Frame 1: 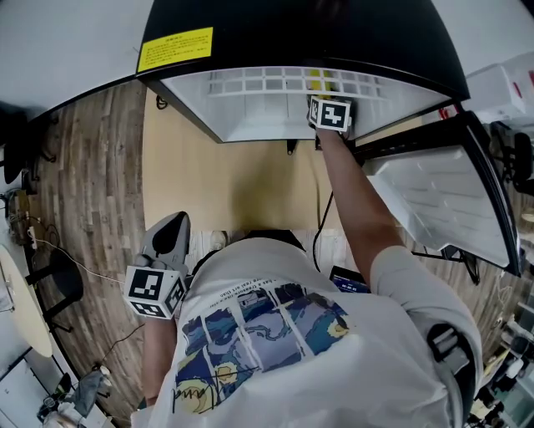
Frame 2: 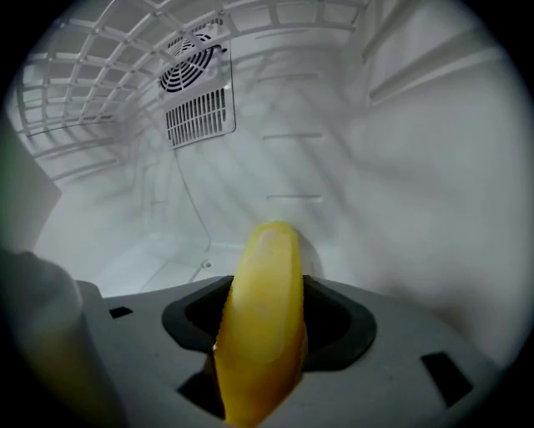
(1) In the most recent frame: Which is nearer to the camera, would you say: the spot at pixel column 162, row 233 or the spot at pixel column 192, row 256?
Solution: the spot at pixel column 192, row 256
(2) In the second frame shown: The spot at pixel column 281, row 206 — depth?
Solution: about 134 mm
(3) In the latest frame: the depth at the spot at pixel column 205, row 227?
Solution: about 168 mm
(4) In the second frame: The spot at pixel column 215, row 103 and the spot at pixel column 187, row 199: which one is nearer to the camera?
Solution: the spot at pixel column 215, row 103
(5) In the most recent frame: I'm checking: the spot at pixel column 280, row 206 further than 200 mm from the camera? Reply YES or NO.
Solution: NO
